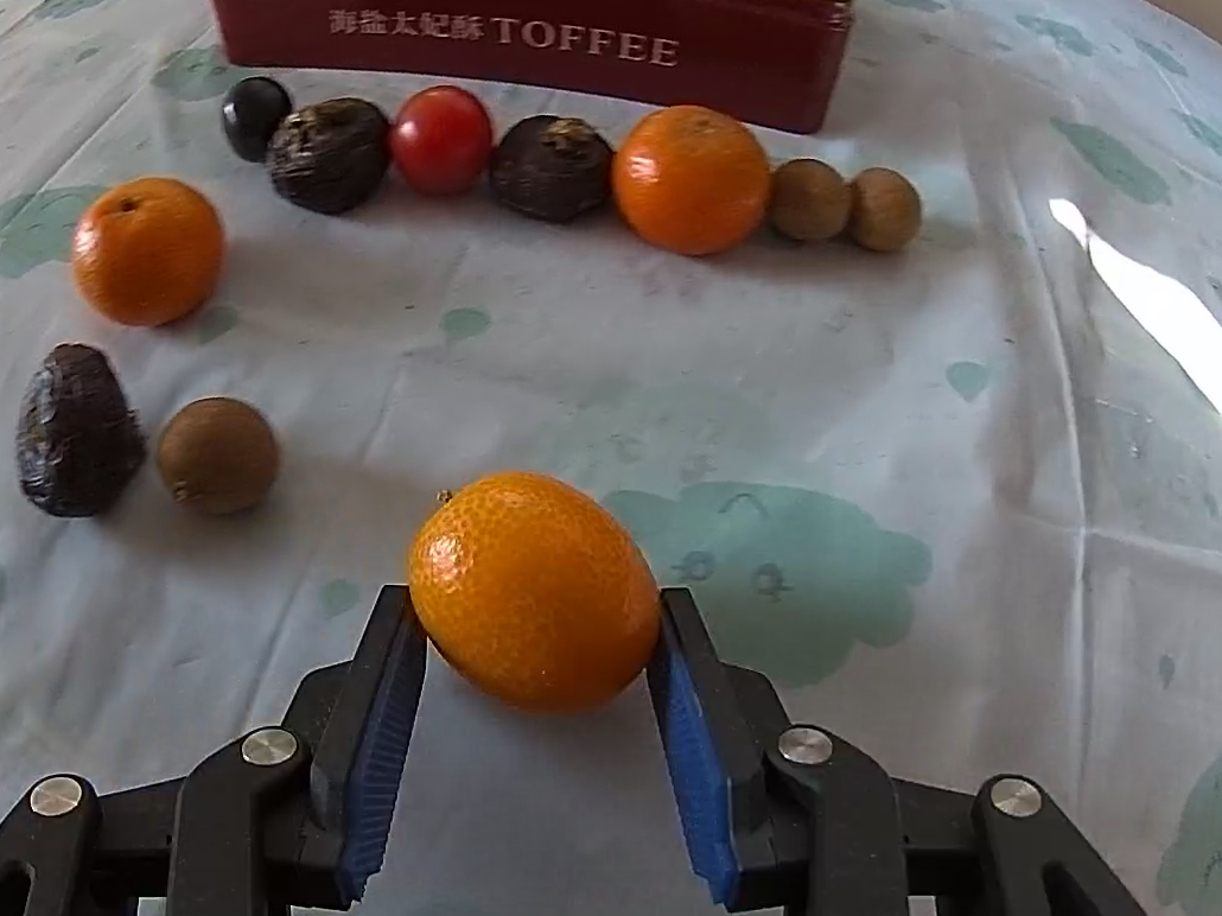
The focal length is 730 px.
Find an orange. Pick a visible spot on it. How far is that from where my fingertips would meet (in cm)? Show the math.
Where the fingertips would meet: at (537, 622), depth ≈ 12.9 cm
Orange: at (534, 592), depth ≈ 9.7 cm
Forward = object depth − fingertip depth = 9.7 − 12.9 = -3.2 cm
Right of the fingertips ≈ -0.1 cm
Down from the fingertips ≈ -1.3 cm
Total distance = √(forward² + right² + down²) = √((-3.2)² + (-0.1)² + (-1.3)²) = 3.5 cm
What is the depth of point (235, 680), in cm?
12.7
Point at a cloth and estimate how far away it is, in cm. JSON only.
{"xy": [1101, 491], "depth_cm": 14.6}
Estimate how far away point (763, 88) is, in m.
0.213
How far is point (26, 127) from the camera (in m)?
0.241
